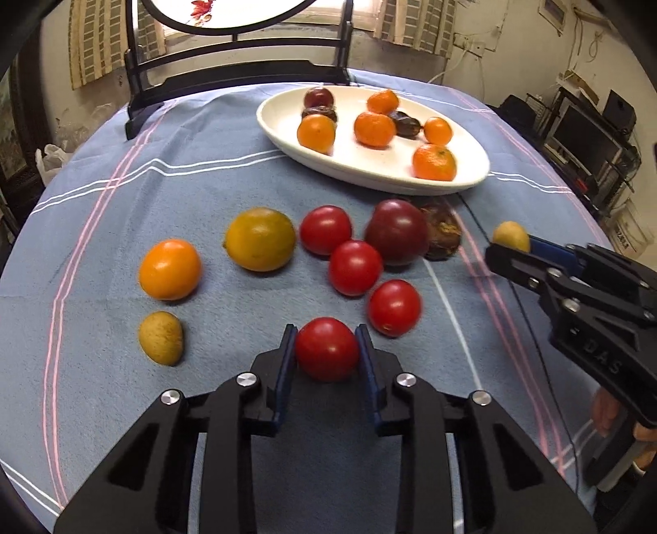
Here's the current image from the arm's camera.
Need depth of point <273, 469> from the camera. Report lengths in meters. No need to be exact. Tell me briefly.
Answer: The depth is 0.09 meters.
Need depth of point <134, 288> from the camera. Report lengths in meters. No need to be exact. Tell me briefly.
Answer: The depth is 0.13 meters.
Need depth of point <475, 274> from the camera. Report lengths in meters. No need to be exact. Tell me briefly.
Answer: The depth is 0.17 meters.
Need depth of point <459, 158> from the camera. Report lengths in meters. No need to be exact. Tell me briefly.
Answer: The depth is 0.25 meters.
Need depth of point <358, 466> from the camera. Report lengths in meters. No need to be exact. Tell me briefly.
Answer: The depth is 0.09 meters.
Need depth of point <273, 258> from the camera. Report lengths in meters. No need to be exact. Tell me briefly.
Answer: The depth is 0.14 meters.
